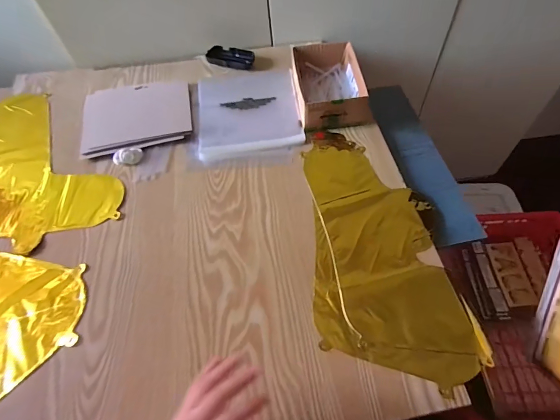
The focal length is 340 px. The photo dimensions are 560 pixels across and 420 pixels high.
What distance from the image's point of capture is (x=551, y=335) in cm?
47.7

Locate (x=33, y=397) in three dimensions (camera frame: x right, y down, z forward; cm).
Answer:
(-31.4, 24.0, 45.3)

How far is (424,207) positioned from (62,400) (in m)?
0.590

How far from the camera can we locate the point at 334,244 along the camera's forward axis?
0.521 m

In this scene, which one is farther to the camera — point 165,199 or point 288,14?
point 288,14

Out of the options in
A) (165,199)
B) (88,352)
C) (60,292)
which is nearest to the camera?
(88,352)

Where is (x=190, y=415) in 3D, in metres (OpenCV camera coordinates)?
(-0.084, 0.196, 0.328)

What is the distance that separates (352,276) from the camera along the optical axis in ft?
1.616

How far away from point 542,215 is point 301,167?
0.692 metres

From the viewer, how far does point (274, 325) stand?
0.467 metres

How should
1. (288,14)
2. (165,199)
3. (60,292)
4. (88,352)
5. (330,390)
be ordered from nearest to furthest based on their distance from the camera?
1. (330,390)
2. (88,352)
3. (60,292)
4. (165,199)
5. (288,14)

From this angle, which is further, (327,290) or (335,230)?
(335,230)

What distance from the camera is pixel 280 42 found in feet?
2.760

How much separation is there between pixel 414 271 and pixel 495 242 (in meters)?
0.546

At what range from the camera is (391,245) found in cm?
51.3

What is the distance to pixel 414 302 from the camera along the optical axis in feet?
1.507

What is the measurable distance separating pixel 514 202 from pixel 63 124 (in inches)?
47.33

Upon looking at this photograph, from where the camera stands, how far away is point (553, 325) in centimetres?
47.7

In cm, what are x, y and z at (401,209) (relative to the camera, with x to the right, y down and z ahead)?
(20.4, 0.0, 55.1)

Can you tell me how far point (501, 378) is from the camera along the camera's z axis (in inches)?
29.88

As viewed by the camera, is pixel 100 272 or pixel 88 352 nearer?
pixel 88 352

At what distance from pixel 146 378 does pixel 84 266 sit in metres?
0.206

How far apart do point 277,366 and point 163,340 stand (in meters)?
0.162
